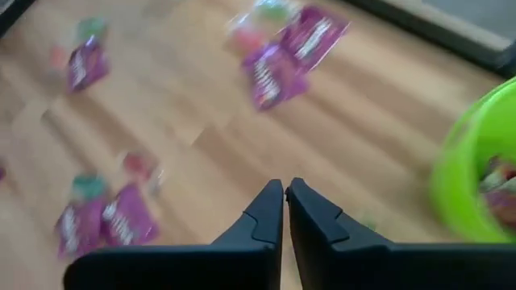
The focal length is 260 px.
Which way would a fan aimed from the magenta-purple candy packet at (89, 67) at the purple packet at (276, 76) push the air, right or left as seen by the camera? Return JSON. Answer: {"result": "right"}
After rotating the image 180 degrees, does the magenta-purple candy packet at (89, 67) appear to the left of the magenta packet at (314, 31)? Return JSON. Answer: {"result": "no"}
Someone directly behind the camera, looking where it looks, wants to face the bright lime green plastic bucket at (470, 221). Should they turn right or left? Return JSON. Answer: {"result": "right"}
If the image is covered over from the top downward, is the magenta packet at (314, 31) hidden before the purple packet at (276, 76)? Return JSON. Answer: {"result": "yes"}
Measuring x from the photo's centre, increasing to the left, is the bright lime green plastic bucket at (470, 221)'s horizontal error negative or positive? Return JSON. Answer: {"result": "negative"}
